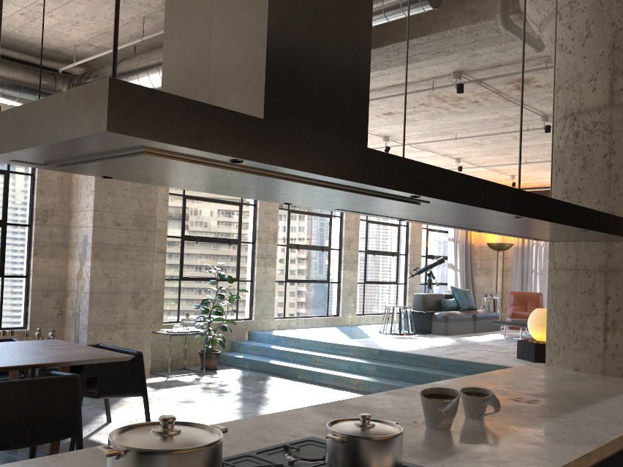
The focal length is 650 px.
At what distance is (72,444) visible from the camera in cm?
497

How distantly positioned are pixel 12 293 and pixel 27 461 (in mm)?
6679

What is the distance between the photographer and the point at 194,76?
161cm

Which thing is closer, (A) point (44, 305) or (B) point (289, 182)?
(B) point (289, 182)

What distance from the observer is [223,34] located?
1.54 meters

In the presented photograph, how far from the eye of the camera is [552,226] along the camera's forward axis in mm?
2660

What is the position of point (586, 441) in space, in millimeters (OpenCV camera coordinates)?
(918, 697, 2157)

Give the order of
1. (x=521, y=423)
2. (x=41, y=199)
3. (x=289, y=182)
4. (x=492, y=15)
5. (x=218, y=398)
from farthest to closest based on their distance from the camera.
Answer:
(x=41, y=199) > (x=218, y=398) > (x=492, y=15) > (x=521, y=423) > (x=289, y=182)

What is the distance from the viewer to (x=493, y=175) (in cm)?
1388

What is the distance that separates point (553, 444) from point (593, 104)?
8.04 ft

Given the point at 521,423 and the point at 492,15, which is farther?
the point at 492,15

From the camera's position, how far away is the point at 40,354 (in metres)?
4.94

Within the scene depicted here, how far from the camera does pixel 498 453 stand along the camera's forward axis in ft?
6.45

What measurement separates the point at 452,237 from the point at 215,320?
24.7 feet

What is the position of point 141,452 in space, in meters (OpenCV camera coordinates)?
(-0.36, 0.46, 1.36)

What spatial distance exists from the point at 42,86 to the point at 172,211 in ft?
9.11

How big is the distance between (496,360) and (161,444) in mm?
7152

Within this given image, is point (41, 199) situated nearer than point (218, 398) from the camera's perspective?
No

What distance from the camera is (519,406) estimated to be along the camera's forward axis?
270 cm

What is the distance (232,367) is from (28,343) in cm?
434

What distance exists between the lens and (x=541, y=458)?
6.33 ft

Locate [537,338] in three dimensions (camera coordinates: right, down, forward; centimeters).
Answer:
(284, 131, 812)

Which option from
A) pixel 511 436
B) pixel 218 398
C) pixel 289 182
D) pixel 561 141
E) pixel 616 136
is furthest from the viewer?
pixel 218 398
